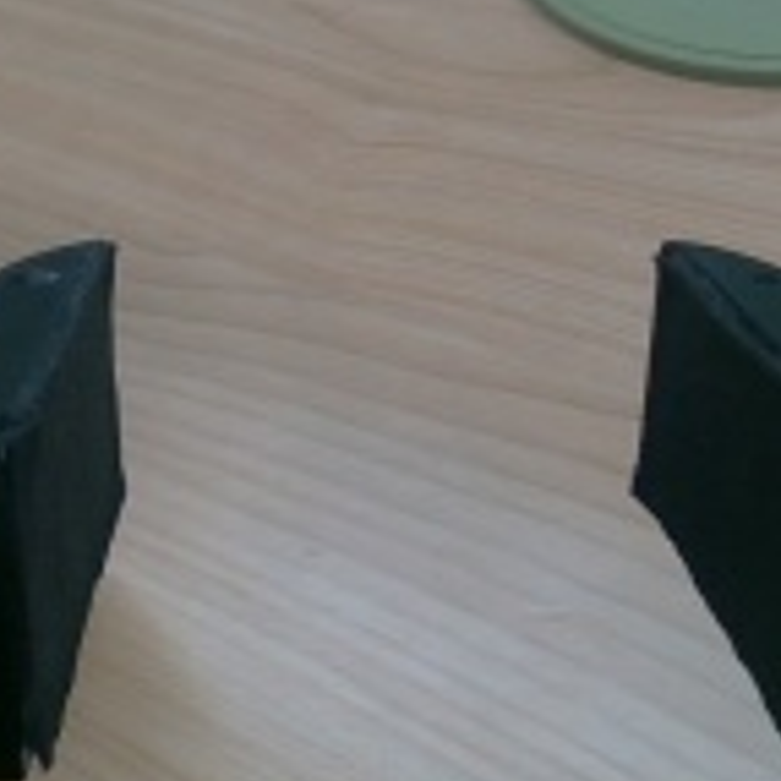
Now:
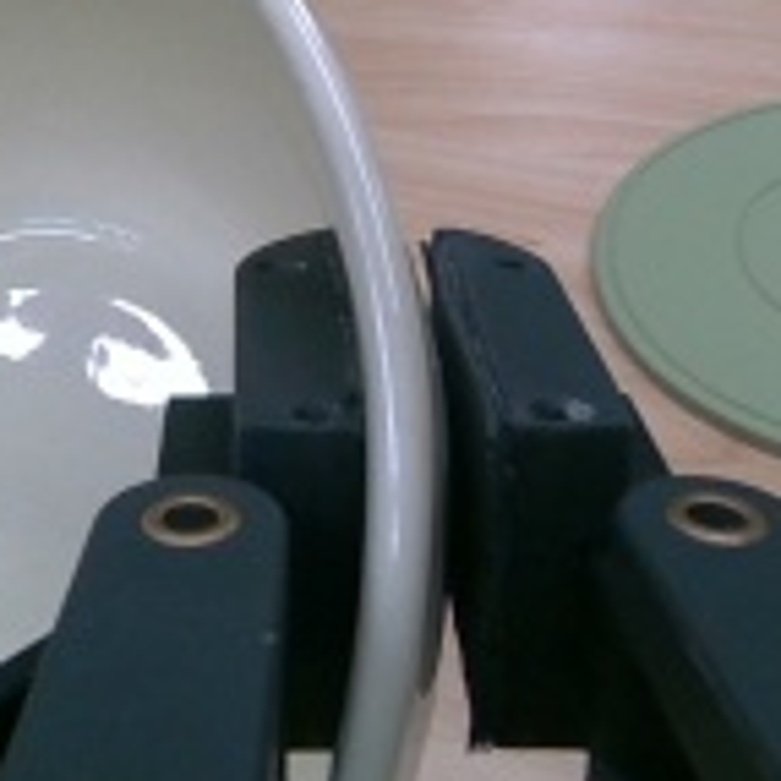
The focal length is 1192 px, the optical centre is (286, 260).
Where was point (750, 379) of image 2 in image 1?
[631, 3]
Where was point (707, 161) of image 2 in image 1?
out of view
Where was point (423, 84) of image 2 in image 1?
out of view
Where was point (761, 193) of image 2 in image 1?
out of view
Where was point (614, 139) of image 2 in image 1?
out of view
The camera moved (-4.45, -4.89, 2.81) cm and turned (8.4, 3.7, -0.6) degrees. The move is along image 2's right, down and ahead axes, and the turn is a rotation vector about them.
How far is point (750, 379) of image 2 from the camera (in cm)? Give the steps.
In image 1: (631, 3)
Lens distortion: small
Corrected for the turn = (631, 3) rotated by (-8.4, -3.7, 0.6) degrees = (545, 187)
Shift in x = 545 − 750 = -205 px
Pixels from centre = 545 − 286 = 259 px
Depth = (focal length × move right − pixels from centre × move ahead) ÷ shift = (1192 × (-4.45) − 259 × 2.81) ÷ (-205) = (-5304.4 − 727.79) ÷ (-205) = -6032.19 ÷ (-205) = 29.4 cm
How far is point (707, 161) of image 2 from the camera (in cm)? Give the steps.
In image 1: out of view, so can't triangulate
Estimated depth ≈ 36.2 cm
